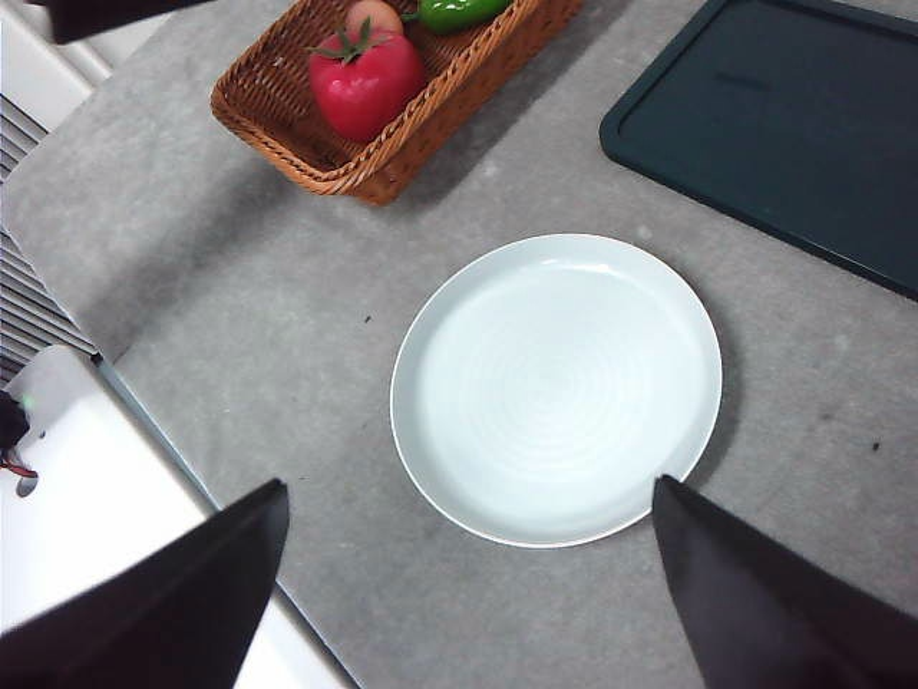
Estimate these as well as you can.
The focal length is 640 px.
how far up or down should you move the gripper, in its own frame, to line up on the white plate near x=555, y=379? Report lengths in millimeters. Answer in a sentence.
Move the gripper 82 millimetres down.

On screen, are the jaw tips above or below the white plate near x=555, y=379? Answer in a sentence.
The jaw tips appear below the white plate near x=555, y=379 in the picture.

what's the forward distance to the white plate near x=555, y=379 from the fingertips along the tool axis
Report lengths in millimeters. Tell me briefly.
About 233 millimetres along the axis.

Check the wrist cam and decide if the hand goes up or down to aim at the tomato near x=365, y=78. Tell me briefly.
Up, in the image.

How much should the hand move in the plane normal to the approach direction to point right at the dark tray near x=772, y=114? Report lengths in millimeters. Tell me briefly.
Approximately 184 millimetres right and 59 millimetres up.

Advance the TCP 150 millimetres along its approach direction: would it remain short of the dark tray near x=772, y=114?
Yes

